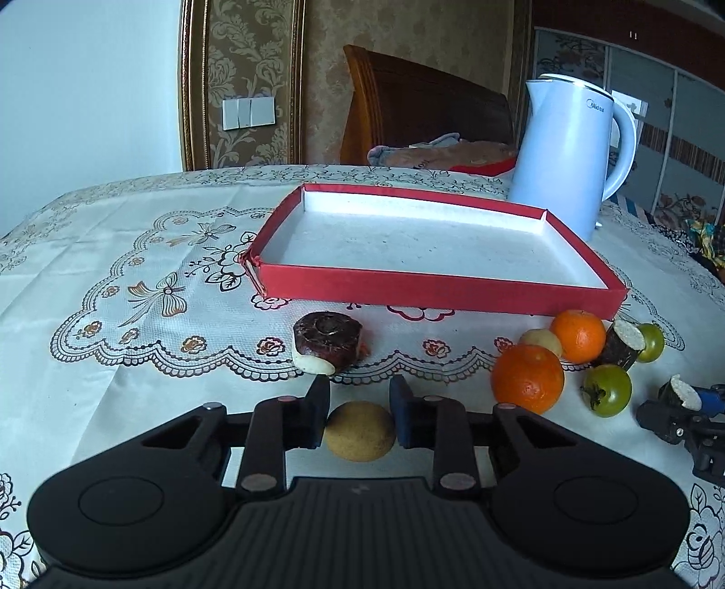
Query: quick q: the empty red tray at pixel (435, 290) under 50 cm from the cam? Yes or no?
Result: yes
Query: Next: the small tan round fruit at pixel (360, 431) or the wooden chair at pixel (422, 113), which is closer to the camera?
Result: small tan round fruit
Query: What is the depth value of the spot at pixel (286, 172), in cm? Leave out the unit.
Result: 56.6
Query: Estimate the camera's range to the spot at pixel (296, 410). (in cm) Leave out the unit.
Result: 10.4
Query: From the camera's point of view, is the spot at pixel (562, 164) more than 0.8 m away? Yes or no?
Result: no
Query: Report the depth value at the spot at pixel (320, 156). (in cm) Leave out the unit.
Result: 118.5
